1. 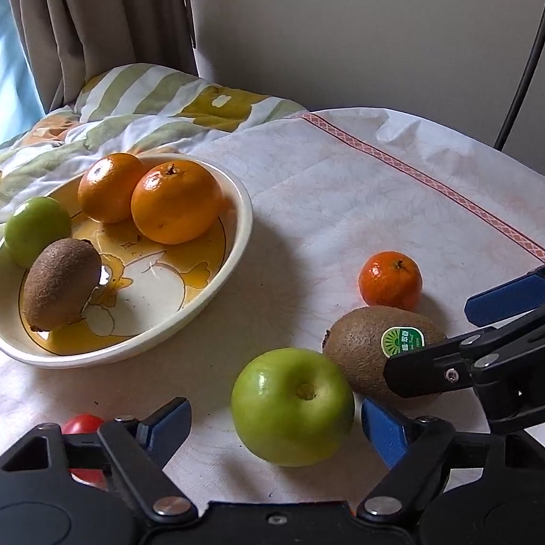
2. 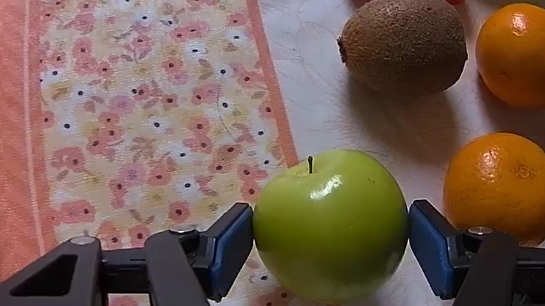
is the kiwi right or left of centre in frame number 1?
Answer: left
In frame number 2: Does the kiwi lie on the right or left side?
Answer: right
